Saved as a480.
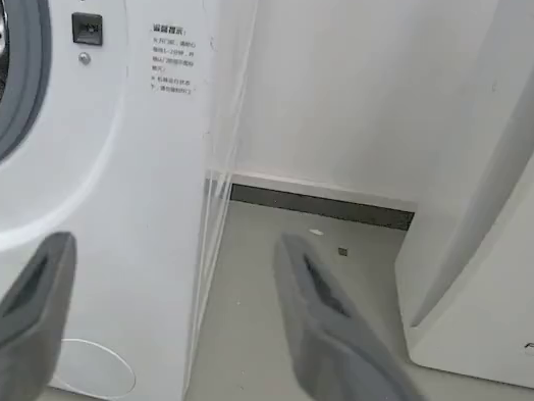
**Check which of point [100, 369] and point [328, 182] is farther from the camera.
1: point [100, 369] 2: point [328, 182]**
2

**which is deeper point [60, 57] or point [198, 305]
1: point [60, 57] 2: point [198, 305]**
2

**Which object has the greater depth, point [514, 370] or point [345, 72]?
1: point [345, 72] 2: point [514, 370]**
1

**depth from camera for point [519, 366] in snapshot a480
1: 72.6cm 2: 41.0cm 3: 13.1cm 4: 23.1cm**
1

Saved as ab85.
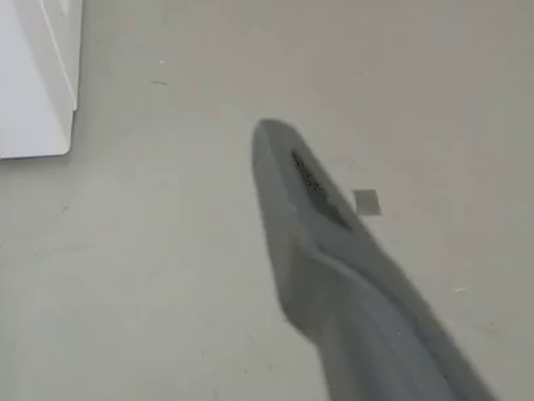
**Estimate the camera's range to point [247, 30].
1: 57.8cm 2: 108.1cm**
1

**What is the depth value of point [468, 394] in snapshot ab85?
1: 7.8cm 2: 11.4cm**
1

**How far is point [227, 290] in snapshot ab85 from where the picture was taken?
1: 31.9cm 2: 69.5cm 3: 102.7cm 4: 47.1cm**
4

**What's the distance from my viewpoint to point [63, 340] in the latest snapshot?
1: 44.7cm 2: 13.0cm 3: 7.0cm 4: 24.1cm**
1

